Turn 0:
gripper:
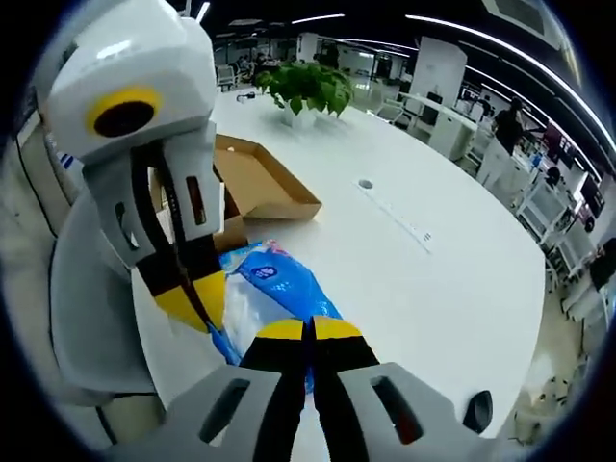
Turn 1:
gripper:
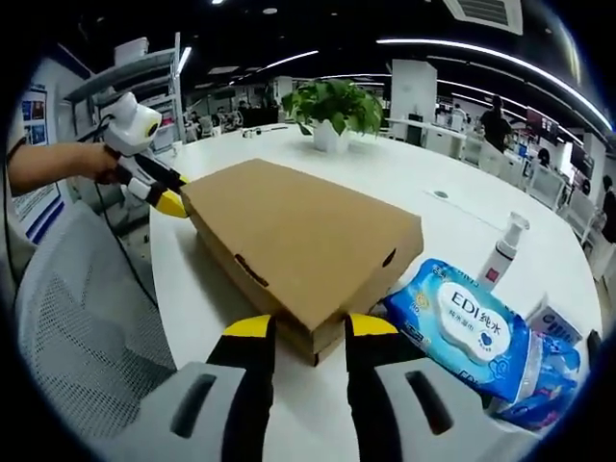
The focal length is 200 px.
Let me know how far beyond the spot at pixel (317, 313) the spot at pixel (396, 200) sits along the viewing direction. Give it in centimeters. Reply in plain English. The difference in camera distance, the spot at pixel (396, 200) minus the spot at pixel (317, 313), is 30.1 cm.
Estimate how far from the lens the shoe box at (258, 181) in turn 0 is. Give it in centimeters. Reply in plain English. The distance between the lens and the shoe box at (258, 181) in turn 0 is 42.5 cm.
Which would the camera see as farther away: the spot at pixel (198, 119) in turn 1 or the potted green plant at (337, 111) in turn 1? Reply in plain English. Of the spot at pixel (198, 119) in turn 1 and the potted green plant at (337, 111) in turn 1, the camera is farther from the spot at pixel (198, 119) in turn 1.
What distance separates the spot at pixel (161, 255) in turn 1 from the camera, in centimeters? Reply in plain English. In camera coordinates, the spot at pixel (161, 255) in turn 1 has a depth of 27.1 cm.
